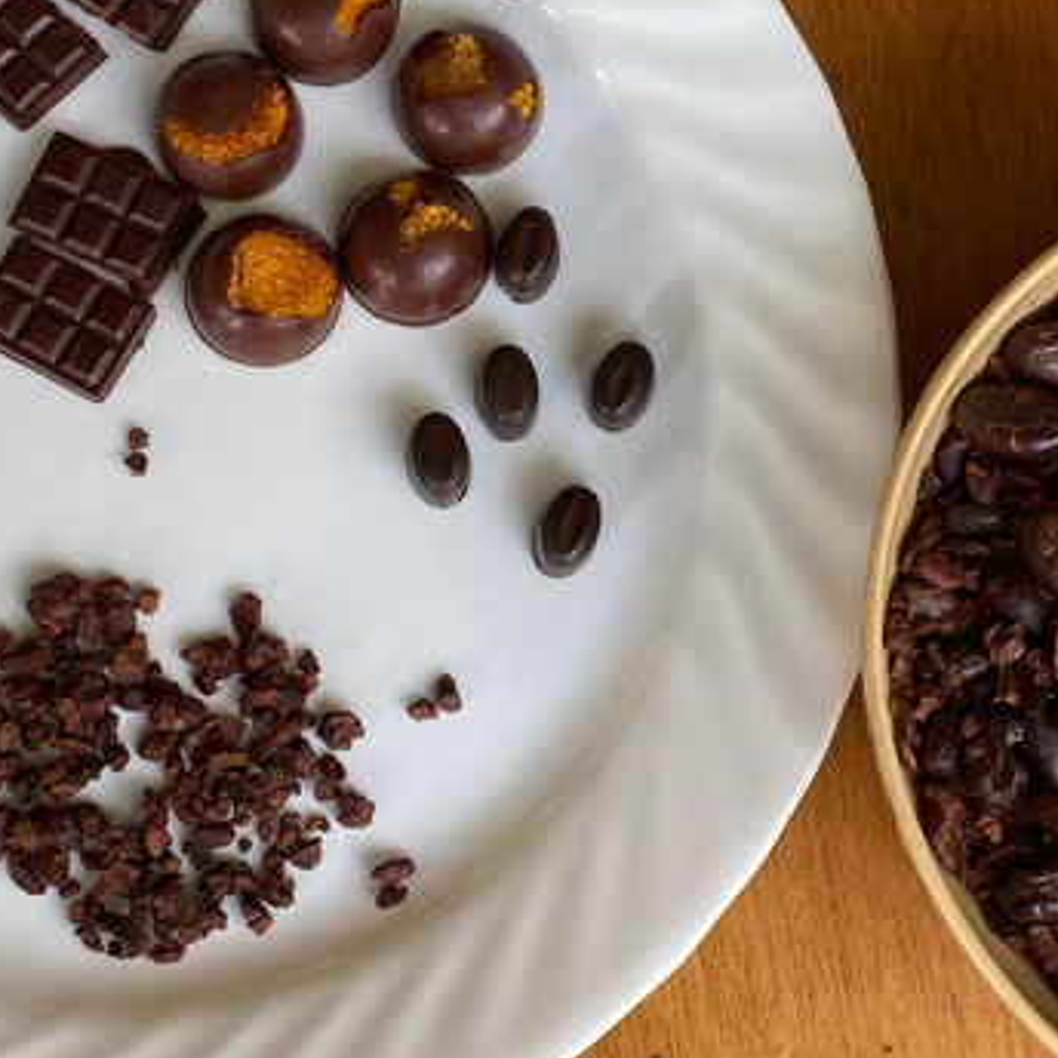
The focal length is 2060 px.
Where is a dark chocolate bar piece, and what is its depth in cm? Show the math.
Location: (109, 210)
Edge pixels: (32, 176), (186, 244)
Apparent span = √((186 − 32)² + (244 − 176)²) = 168 px
Real span ≈ 3.2 cm
Depth = focal length × real span ÷ apparent span = 2060 × 3.2 ÷ 168 = 39.2 cm
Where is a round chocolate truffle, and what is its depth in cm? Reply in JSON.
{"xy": [324, 7], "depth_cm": 38.3}
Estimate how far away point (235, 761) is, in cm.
38.3
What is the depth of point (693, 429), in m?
0.39
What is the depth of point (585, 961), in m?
0.37
